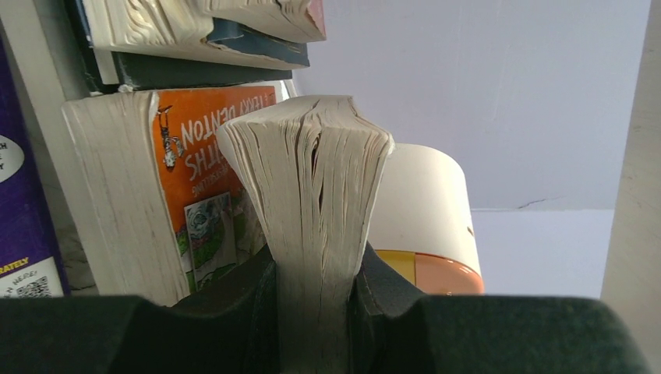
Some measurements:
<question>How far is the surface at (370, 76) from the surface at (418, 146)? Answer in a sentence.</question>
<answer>It comes to 134 millimetres.</answer>
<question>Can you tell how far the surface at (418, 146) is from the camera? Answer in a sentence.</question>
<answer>The camera is 454 millimetres from the surface at (418, 146).</answer>
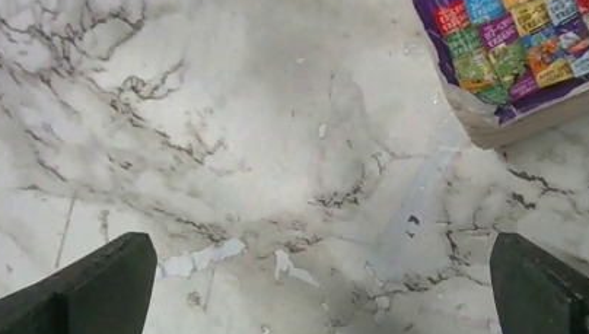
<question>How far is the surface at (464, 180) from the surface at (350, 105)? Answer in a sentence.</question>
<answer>It comes to 41 millimetres.</answer>
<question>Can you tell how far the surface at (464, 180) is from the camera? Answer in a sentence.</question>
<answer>The camera is 174 millimetres from the surface at (464, 180).</answer>
